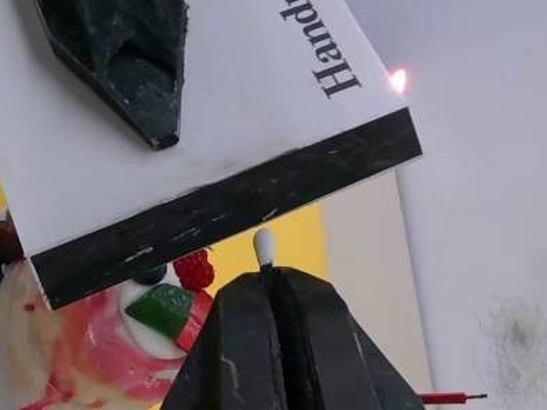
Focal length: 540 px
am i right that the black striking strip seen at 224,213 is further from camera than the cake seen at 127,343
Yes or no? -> no
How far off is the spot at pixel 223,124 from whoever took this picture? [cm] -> It's roughly 11.3 cm from the lens.
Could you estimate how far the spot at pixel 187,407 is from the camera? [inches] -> Depth: 2.5 in.
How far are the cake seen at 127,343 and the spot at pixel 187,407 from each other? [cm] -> They're about 14.3 cm apart.
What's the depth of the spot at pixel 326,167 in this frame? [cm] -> It's about 11.6 cm away.
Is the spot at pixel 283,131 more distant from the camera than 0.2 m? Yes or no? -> no
